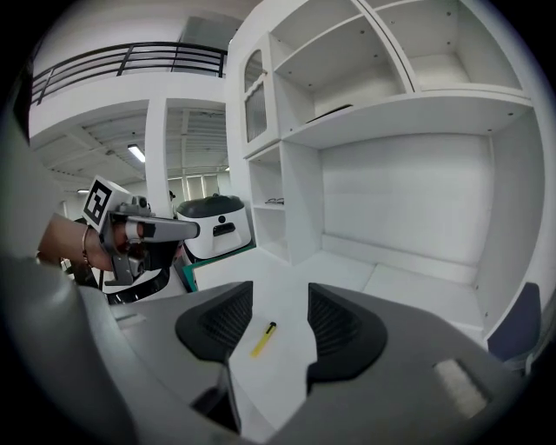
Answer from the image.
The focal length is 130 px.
Say which is nearer to the lens: the surface at (337,114) or the surface at (242,206). Answer in a sentence.

It's the surface at (337,114).

If I'm looking through this camera, how far away is the surface at (272,225)? Tell me briefly.

Maybe 78.4 centimetres.

Checking: how far is the surface at (368,214) from my camera right now? Tell me briefly.

Roughly 47.5 centimetres from the viewpoint.

If you measured from the camera, would the surface at (213,160) or the surface at (173,141) be closer? Tell me briefly.

Looks like the surface at (173,141).

